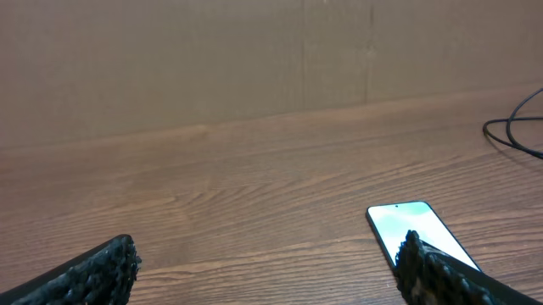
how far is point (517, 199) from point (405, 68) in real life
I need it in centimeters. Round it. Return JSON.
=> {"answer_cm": 38}
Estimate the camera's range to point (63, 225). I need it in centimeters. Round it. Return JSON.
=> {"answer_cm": 36}
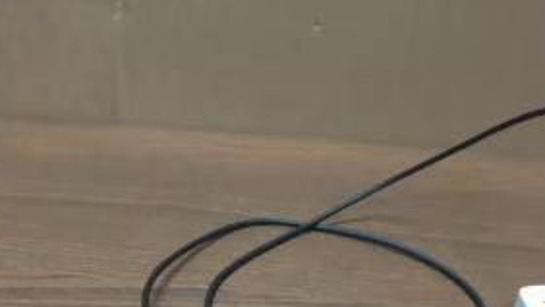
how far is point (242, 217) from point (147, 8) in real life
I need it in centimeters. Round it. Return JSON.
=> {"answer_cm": 24}
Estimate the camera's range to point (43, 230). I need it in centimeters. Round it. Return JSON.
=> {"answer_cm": 46}
